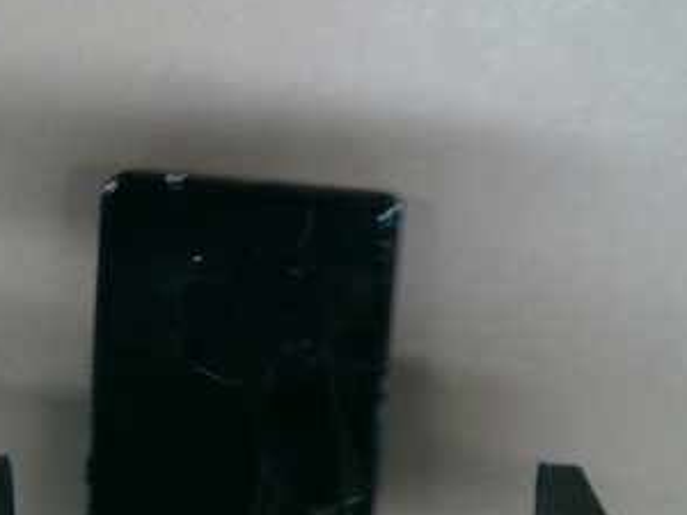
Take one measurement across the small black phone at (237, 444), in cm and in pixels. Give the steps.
Actual size ≈ 6.7 cm
Edge pixels: (90, 436), (378, 453)
Size in the image = √((378 − 90)² + (453 − 436)²) = 289 px
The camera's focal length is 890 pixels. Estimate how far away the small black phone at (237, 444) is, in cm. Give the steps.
Distance from the camera = focal length × actual size / size in the image = 890 × 6.7 / 289 = 20.6 cm
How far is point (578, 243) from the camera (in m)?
0.217
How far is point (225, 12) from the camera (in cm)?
21.5
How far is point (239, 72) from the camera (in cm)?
21.7
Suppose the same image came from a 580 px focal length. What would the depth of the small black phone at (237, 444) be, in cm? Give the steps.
Distance from the camera = focal length × actual size / size in the image = 580 × 6.7 / 289 = 13.4 cm
